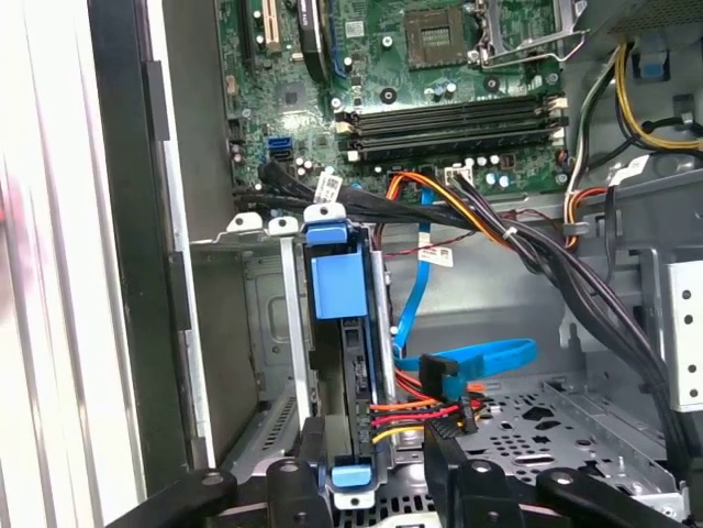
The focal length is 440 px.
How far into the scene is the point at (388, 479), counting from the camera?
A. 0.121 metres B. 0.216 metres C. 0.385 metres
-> B. 0.216 metres
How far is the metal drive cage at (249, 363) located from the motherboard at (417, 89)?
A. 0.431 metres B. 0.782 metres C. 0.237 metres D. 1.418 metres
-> C. 0.237 metres
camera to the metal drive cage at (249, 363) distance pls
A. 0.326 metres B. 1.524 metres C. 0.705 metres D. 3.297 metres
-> A. 0.326 metres
